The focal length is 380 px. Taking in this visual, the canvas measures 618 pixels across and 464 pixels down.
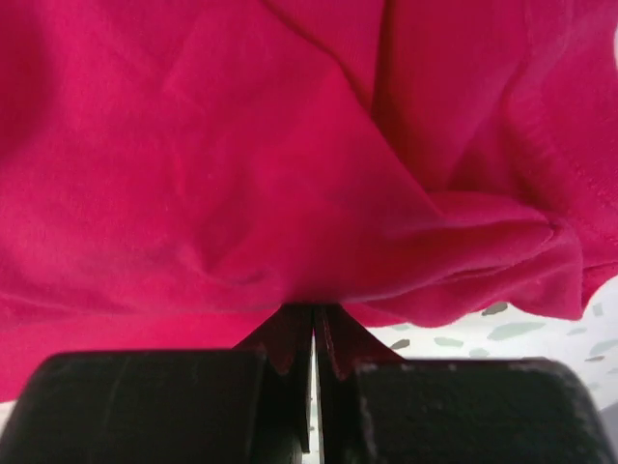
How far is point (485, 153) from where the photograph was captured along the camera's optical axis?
0.341 ft

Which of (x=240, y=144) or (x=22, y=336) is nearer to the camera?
(x=240, y=144)

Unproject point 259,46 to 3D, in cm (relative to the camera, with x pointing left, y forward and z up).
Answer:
(1.3, 8.5, 4.3)

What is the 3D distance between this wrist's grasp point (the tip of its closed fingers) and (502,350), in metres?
0.111

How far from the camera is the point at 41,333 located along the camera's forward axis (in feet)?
0.462

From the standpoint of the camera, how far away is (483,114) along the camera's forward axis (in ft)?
0.313

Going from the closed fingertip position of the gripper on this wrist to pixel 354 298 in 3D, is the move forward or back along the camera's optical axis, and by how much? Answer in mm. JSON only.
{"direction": "back", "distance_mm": 31}

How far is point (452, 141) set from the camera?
3.91 inches

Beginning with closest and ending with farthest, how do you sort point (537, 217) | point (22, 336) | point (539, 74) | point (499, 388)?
point (499, 388), point (539, 74), point (537, 217), point (22, 336)

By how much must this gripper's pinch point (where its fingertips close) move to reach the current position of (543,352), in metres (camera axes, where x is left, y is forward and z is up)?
(-0.117, 0.042, -0.040)

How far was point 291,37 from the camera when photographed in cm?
8.4

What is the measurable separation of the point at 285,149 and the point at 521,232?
2.83 inches

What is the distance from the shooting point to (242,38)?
8.4cm

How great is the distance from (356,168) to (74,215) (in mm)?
79

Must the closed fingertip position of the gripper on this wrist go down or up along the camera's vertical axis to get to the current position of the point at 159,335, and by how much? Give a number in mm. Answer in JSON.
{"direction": "down", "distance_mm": 19}

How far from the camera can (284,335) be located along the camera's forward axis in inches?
3.39

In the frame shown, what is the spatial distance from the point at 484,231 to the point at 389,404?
92mm

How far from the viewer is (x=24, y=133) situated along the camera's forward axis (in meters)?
0.094

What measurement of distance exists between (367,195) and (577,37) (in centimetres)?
5.9

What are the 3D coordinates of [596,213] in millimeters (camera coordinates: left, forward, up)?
(-83, 111, 7)

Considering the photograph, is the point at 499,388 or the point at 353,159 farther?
the point at 353,159

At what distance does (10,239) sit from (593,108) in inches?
6.39

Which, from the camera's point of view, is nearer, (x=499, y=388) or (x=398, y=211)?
(x=499, y=388)

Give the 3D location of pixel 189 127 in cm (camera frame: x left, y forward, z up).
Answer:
(3.2, 9.5, 2.8)

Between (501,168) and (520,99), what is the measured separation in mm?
20

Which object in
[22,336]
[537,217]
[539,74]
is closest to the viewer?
[539,74]

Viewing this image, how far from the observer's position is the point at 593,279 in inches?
5.12
